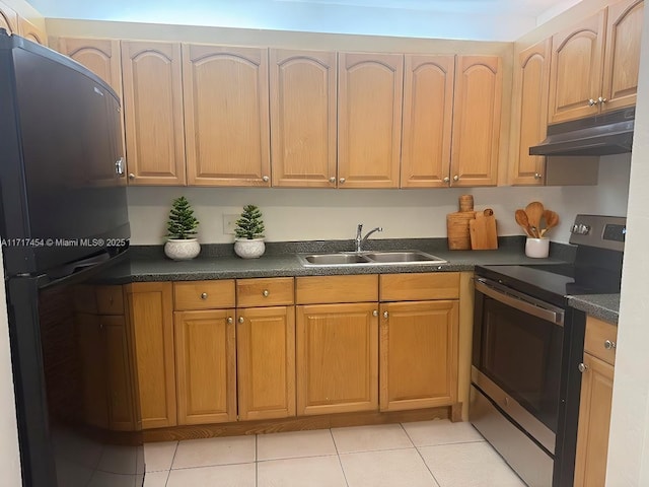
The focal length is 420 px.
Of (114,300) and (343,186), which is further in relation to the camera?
(343,186)

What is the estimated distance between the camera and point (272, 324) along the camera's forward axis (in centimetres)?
216

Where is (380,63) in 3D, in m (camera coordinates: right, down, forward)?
(0.31, -1.00, 2.34)

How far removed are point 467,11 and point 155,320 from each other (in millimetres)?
2615

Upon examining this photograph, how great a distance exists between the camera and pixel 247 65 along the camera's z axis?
7.34ft

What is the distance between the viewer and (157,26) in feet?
7.52

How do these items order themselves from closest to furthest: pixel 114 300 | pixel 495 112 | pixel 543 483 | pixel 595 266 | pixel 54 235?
1. pixel 54 235
2. pixel 114 300
3. pixel 543 483
4. pixel 595 266
5. pixel 495 112

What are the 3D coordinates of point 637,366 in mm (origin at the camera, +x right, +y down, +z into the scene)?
(620, 244, 835)

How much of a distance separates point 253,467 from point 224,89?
75.1 inches

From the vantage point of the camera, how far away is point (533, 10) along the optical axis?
269 cm

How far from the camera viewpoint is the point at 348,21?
8.55 feet

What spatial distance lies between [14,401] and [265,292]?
4.07 ft

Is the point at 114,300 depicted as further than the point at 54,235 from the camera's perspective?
Yes

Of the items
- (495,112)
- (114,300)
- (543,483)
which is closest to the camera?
(114,300)

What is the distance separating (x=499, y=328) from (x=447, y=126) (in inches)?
45.6

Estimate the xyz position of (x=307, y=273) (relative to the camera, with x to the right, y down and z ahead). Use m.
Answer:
(-0.09, 0.15, 2.15)

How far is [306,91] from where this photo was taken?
7.54ft

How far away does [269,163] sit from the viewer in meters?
2.31

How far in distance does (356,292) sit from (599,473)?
47.7 inches

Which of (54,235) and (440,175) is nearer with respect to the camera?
(54,235)

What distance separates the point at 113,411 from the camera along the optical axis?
1.36 m

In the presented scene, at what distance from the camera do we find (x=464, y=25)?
2.72 metres

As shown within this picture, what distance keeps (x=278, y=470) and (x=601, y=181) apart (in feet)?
7.39
